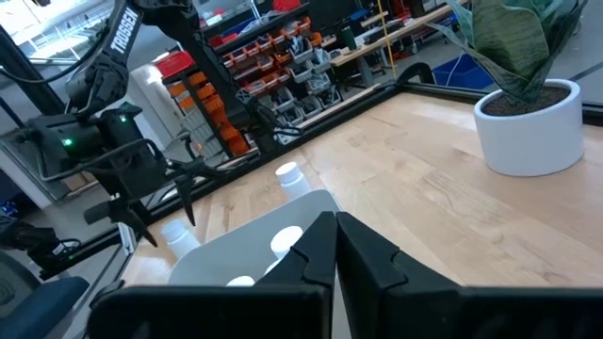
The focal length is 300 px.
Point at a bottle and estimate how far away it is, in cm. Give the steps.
Location: (294, 183)
Edge pixels: (281, 186), (303, 175)
Size in the image = √((303 − 281)² + (186 − 175)²) = 25 px
True size ≈ 3.8 cm
Distance = focal length × true size ÷ size in the image = 300 × 3.8 ÷ 25 = 45.6 cm
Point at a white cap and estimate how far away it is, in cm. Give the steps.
Location: (287, 236)
Edge pixels: (274, 252), (296, 226)
Size in the image = √((296 − 274)² + (252 − 226)²) = 34 px
True size ≈ 3.5 cm
Distance = focal length × true size ÷ size in the image = 300 × 3.5 ÷ 34 = 30.9 cm
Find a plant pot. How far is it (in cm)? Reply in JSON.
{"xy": [532, 141], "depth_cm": 30.7}
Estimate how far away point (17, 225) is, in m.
0.71
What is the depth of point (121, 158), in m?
0.39
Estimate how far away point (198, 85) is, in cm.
284.8
